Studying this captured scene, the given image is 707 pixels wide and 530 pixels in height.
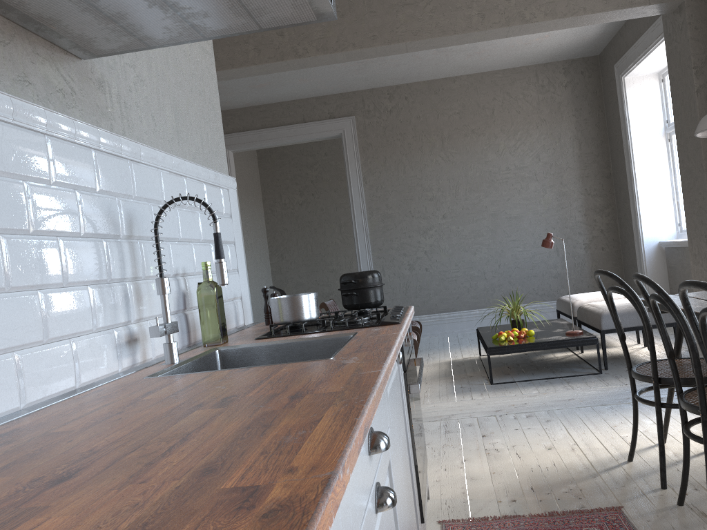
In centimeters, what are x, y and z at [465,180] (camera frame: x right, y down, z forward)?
(110, -109, 787)

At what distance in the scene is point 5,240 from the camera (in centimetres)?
124

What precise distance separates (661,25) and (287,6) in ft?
17.0

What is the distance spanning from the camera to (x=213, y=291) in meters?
2.02

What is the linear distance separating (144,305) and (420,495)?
106 cm

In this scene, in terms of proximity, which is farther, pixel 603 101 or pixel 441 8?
pixel 603 101

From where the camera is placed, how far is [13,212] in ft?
4.16

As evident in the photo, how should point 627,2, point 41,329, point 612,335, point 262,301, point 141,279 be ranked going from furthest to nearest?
point 262,301 → point 612,335 → point 627,2 → point 141,279 → point 41,329

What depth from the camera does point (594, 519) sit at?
230cm

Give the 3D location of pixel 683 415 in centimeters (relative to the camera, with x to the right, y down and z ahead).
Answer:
(114, 56, 228)

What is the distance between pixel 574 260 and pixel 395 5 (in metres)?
4.22

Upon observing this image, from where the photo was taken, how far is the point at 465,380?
16.5 ft

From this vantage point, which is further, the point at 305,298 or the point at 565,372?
the point at 565,372

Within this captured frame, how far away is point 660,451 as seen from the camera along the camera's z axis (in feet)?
8.33

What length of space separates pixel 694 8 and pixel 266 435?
16.8 ft

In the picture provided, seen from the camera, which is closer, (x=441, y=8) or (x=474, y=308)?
(x=441, y=8)

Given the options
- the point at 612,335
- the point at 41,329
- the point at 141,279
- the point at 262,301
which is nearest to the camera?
the point at 41,329

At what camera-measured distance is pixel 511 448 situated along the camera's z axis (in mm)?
3224

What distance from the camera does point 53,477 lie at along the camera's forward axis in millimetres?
752

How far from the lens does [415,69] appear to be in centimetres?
737

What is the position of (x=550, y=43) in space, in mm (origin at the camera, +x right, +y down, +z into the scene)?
(1951, -2537, 6990)

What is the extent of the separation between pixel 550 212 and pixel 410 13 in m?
3.73

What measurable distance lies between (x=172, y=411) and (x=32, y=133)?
29.8 inches
